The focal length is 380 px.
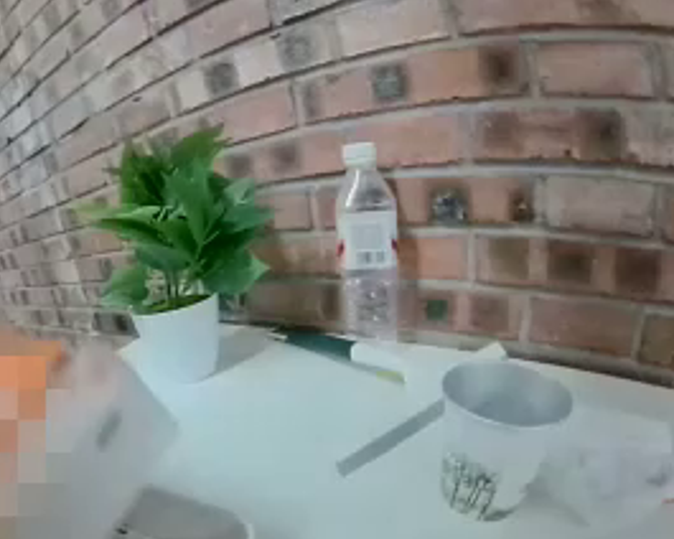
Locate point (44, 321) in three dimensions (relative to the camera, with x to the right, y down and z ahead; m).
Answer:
(-0.783, 0.100, 0.850)

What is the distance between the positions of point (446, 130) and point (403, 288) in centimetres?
17.3

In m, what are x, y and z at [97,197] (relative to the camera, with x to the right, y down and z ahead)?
(-0.415, -0.160, 0.634)

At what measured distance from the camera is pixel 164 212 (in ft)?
1.10

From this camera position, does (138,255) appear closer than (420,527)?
No

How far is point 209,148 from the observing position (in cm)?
43.5

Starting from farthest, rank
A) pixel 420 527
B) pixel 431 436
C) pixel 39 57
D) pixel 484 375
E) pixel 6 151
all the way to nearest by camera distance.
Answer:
pixel 6 151
pixel 39 57
pixel 431 436
pixel 484 375
pixel 420 527

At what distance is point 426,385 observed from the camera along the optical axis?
0.38 m

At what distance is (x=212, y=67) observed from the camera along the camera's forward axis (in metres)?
0.49

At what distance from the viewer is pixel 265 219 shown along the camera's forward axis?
397 millimetres

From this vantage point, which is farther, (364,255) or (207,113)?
(207,113)

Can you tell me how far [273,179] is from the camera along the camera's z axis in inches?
20.09

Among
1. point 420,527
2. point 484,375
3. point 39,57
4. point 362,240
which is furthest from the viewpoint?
point 39,57

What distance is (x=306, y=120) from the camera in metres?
0.47

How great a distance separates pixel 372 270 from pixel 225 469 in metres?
0.25

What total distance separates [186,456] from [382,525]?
0.565 ft

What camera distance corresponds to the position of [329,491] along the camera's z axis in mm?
251

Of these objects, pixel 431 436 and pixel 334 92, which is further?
pixel 334 92

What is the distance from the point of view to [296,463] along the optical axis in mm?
280

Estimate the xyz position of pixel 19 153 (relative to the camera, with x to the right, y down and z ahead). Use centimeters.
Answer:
(-65.9, -32.0, 69.0)

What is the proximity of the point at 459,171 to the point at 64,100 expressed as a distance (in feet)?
2.12

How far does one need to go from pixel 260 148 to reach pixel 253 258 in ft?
0.58

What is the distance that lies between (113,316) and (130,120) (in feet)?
1.30
